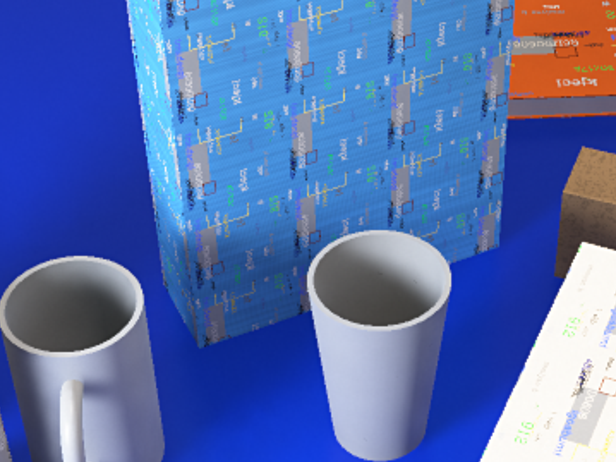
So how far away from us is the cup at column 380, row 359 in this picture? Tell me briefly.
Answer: About 76.7 cm from the camera.
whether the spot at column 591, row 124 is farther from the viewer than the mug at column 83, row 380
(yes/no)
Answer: yes
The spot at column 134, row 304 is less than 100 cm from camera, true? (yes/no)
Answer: yes
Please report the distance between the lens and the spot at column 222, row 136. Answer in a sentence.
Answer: That's 80.5 cm.
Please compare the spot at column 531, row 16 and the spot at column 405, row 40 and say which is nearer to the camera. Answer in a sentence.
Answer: The spot at column 405, row 40 is closer.
